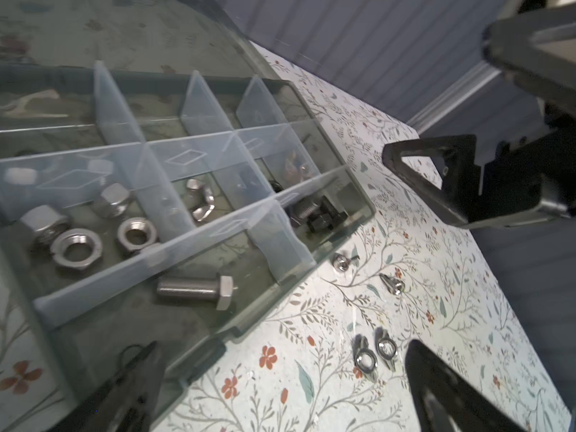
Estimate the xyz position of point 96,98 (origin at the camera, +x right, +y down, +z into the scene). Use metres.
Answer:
(-0.139, -0.080, 0.173)

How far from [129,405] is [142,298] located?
0.335 feet

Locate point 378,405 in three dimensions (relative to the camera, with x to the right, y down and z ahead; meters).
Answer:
(0.088, 0.173, 0.238)

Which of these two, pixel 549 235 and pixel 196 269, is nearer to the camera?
pixel 196 269

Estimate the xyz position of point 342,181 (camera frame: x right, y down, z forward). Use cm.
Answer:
(7.0, -4.1, 31.5)

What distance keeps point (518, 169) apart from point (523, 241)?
1.953 feet

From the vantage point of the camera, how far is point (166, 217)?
0.529ft

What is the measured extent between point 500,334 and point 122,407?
619 mm

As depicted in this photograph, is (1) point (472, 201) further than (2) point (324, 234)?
No

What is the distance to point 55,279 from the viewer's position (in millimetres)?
140

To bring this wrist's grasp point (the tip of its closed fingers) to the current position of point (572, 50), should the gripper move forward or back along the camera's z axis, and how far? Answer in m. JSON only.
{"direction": "back", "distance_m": 0.019}

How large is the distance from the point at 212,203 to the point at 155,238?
6.2cm

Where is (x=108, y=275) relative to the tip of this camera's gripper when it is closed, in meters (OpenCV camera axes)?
(-0.082, -0.024, 0.015)

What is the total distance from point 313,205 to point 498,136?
25.98 inches

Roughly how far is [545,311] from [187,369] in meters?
0.753

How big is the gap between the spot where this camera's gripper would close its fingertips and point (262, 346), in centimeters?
11.5

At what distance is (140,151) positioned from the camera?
15.3 cm

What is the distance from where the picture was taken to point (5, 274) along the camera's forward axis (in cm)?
10.0

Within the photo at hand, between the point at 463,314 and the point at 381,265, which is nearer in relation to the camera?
the point at 381,265

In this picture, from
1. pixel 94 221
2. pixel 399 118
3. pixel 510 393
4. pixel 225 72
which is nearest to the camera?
pixel 94 221

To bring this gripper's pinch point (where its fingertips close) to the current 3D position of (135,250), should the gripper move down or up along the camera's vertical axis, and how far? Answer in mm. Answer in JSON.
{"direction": "up", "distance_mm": 28}

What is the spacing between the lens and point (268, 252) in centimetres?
22.2

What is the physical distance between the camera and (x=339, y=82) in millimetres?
574

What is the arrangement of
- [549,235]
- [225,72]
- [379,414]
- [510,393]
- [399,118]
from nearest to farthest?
1. [379,414]
2. [225,72]
3. [510,393]
4. [549,235]
5. [399,118]

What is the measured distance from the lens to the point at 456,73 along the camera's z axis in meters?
0.645

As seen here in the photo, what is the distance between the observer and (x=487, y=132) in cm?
64.5

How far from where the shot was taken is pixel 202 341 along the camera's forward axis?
17.3 cm
